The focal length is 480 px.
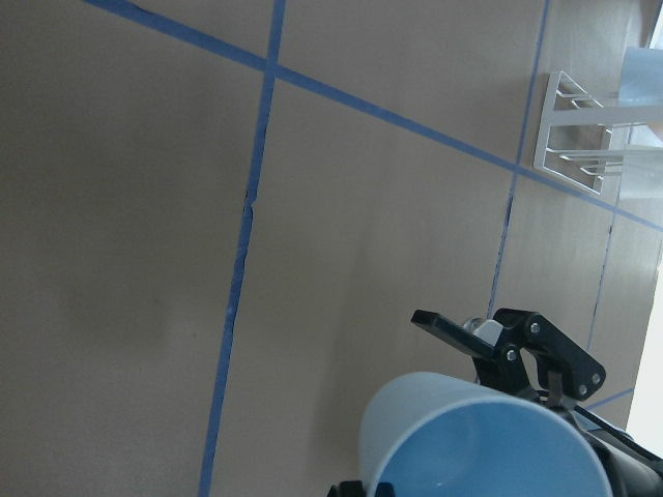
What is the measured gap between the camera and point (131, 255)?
309mm

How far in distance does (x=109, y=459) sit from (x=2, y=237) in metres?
0.160

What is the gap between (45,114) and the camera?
0.265 meters

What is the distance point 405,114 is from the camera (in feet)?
1.521

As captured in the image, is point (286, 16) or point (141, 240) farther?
point (286, 16)

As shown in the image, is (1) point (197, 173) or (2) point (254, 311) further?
(2) point (254, 311)

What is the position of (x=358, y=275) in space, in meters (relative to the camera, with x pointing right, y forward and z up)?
(0.025, 0.455, -0.023)

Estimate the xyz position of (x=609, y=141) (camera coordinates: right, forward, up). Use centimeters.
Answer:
(46.8, 81.1, 18.6)

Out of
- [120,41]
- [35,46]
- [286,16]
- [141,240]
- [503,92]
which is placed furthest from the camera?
[503,92]

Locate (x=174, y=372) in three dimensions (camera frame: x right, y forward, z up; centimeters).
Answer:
(-11.2, 34.2, -8.6)

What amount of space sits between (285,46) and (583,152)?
0.505m

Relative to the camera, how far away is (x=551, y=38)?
2.082 ft

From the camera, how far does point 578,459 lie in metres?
0.202

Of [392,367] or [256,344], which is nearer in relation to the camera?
[256,344]

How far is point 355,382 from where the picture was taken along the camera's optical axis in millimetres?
475

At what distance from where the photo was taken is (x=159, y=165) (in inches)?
12.28

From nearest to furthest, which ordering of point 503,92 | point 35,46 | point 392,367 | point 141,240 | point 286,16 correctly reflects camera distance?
point 35,46, point 141,240, point 286,16, point 392,367, point 503,92

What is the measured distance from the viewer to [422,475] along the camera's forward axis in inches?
9.30

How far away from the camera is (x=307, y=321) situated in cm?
42.0

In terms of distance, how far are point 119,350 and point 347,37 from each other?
29.9cm

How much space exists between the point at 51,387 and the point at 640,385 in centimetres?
136.7

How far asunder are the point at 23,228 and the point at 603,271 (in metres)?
0.939

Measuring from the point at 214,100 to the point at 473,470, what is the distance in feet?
0.904
